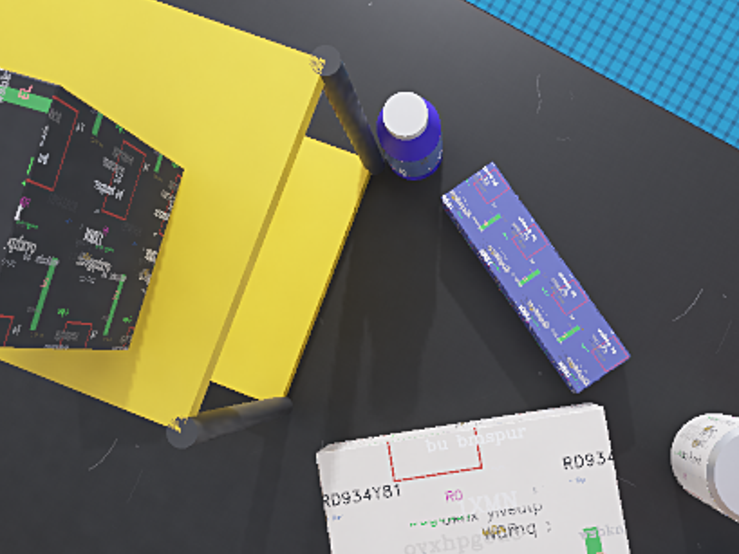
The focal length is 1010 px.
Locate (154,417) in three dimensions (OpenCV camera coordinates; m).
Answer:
(-0.110, 0.072, 0.517)

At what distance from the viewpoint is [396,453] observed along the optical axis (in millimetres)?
709

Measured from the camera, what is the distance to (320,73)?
0.524 metres

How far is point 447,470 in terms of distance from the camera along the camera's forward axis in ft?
2.314

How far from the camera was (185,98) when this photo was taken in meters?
0.529

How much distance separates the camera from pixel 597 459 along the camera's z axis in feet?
2.284

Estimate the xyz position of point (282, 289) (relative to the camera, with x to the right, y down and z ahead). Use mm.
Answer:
(-67, 10, 787)

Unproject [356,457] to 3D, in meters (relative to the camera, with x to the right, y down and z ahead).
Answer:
(-0.009, 0.127, 0.712)

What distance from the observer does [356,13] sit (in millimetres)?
817

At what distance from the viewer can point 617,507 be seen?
0.692m

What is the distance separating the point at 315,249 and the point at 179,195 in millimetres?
269

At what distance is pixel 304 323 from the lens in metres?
0.784

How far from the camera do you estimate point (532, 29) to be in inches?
68.71
